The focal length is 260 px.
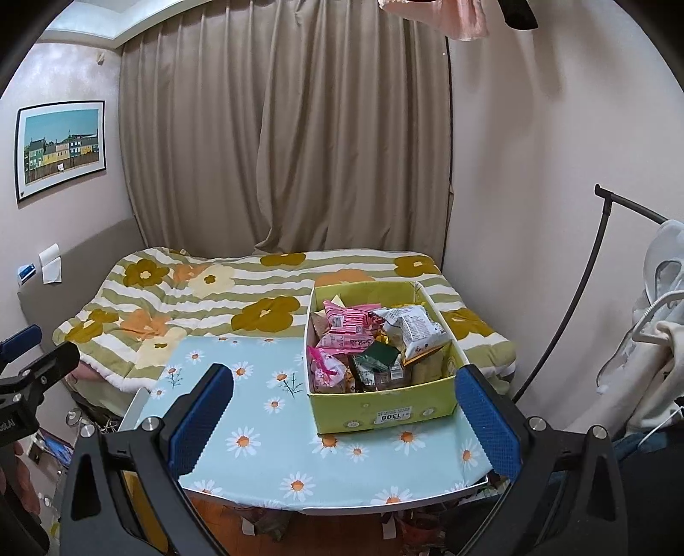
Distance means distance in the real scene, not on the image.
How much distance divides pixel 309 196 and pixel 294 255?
14.62 inches

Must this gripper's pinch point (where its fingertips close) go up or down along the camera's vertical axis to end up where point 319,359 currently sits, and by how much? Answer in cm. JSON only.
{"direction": "down", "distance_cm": 6.5}

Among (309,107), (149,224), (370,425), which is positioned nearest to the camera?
(370,425)

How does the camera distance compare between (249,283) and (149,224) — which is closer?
(249,283)

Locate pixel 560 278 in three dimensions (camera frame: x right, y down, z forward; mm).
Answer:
(667, -42, 603)

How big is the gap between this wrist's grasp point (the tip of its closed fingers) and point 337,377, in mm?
255

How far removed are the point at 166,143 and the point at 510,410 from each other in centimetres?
202.8

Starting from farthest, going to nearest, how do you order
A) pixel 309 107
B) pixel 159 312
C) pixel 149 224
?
pixel 149 224 > pixel 309 107 > pixel 159 312

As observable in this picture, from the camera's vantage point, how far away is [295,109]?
121.1cm

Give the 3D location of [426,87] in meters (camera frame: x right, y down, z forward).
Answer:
(0.452, -1.109, 1.053)

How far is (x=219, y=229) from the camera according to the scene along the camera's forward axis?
1.568 meters

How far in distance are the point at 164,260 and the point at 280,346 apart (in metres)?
1.268

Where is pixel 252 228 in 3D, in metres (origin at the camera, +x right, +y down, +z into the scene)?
(-0.568, -0.401, 1.558)

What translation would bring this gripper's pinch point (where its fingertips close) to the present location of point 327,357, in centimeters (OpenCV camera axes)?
(-2.4, 6.4, 27.1)

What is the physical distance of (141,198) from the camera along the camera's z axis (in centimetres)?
135.4

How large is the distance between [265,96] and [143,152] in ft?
3.115

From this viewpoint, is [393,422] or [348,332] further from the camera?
[348,332]

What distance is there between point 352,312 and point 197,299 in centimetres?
93.6

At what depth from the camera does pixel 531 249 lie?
2.438 ft

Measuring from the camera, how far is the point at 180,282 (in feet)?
4.066

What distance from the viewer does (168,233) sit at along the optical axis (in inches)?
60.27

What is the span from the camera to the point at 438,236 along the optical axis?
4.950ft

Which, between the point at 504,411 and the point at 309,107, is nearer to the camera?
the point at 504,411

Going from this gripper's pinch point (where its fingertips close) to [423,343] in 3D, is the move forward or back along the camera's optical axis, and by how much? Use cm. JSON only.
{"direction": "forward", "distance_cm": 24.0}

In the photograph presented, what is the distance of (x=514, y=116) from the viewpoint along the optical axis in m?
0.648

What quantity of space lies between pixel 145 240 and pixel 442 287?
1897 mm

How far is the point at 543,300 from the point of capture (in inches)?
27.32
